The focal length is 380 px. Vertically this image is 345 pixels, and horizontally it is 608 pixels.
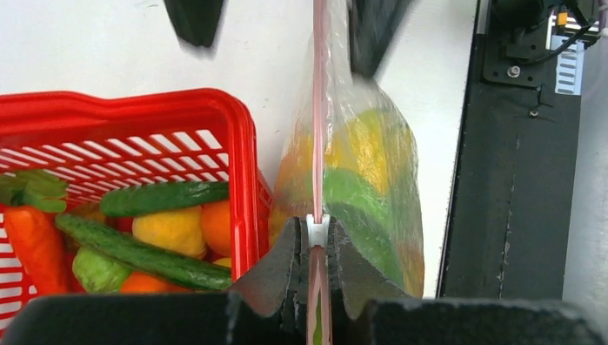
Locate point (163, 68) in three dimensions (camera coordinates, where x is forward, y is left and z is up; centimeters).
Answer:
(50.0, 18.0, 13.4)

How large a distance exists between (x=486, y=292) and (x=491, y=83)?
24.5cm

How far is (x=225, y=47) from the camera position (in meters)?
0.494

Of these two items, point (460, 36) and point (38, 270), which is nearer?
point (38, 270)

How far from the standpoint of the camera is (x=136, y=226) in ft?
1.264

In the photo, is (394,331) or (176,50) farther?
(176,50)

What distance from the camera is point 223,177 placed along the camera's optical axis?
0.375m

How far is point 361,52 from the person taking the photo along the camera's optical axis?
11.0 cm

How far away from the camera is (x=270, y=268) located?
0.305 feet

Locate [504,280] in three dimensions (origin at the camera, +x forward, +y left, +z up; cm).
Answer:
(40.6, -22.4, -12.2)

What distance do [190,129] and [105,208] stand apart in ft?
0.629

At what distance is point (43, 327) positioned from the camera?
33 mm

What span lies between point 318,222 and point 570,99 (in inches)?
17.37

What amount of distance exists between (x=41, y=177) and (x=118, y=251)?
0.297 ft

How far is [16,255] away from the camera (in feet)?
1.262

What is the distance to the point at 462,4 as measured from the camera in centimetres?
46.5

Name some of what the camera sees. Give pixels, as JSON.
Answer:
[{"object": "pink zipper", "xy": [320, 99]}]

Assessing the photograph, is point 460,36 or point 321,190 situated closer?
point 321,190
